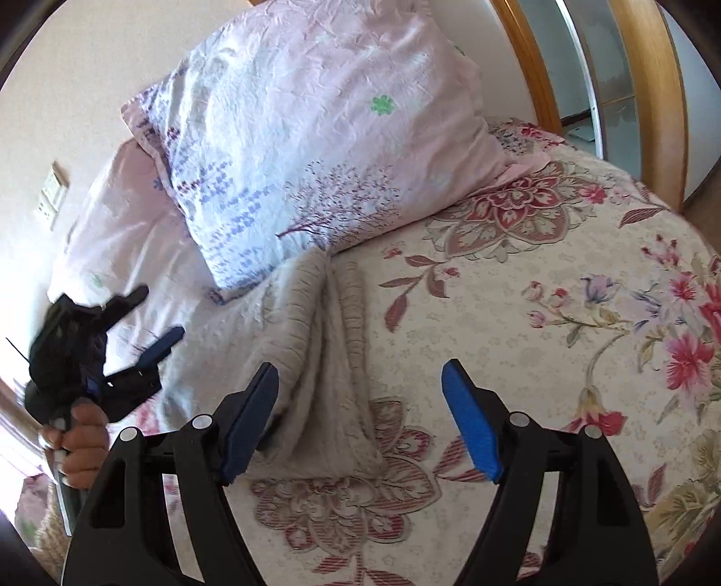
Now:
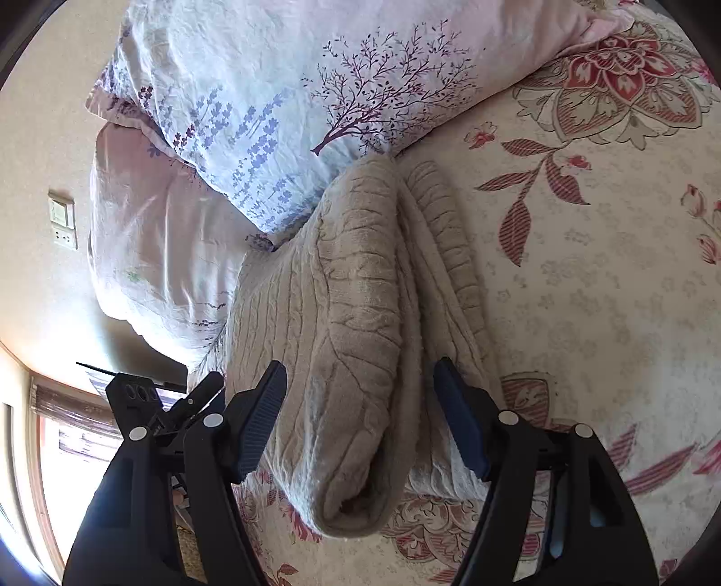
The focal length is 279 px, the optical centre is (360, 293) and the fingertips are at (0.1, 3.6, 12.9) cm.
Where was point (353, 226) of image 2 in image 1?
[291, 289]
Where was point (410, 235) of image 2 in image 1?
[326, 306]
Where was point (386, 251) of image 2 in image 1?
[308, 307]
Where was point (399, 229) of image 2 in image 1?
[319, 301]
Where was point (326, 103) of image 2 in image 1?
[296, 205]
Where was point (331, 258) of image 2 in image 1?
[271, 308]
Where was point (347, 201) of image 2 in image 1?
[291, 274]
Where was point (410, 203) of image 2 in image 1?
[331, 286]
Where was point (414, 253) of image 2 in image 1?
[325, 316]
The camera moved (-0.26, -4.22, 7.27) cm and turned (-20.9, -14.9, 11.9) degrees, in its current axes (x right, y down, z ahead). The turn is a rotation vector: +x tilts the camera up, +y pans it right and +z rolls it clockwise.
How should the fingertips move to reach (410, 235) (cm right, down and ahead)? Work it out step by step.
In image 1: (326, 306)
Lens distortion: small
With the camera's turn undone = (326, 306) rotated by (20.9, 14.9, -11.9) degrees = (392, 201)
Shift in y = 201 - 235 = -34 px
Pixels from centre = 201 - 293 = -92 px
Depth = (focal length · move down - pixels from centre · move ahead) / shift = (279 · (-4.22) - (-92) · 7.27) / (-34) = (-1177.38 - (-668.84)) / (-34) = -508.54 / (-34) = 15.0 cm
Right of the camera = (x - centre x) · depth / focal length = (410 - 360) · 15.0 / 279 = 2.7 cm
Down from the camera = (y - centre y) · depth / focal length = (235 - 293) · 15.0 / 279 = -3.1 cm
From the fingertips = (right, down, depth) - fingertips = (2.7, -3.1, 15.0) - (0.1, 3.6, 12.9) = (2.6, -6.7, 2.1) cm
Between the fingers? no
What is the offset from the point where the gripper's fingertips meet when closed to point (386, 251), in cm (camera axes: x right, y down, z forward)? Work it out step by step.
In image 1: (308, 307)
Lens distortion: small
With the camera's turn undone = (308, 307) rotated by (20.9, 14.9, -11.9) degrees = (374, 206)
Shift in y = 206 - 251 = -45 px
Pixels from centre = 206 - 293 = -87 px
Depth = (focal length · move down - pixels from centre · move ahead) / shift = (279 · (-4.22) - (-87) · 7.27) / (-45) = (-1177.38 - (-632.49)) / (-45) = -544.89 / (-45) = 12.1 cm
Right of the camera = (x - centre x) · depth / focal length = (386 - 360) · 12.1 / 279 = 1.1 cm
Down from the camera = (y - centre y) · depth / focal length = (251 - 293) · 12.1 / 279 = -1.8 cm
From the fingertips = (right, down, depth) - fingertips = (1.1, -1.8, 12.1) - (0.1, 3.6, 12.9) = (1.0, -5.4, -0.8) cm
Between the fingers? no
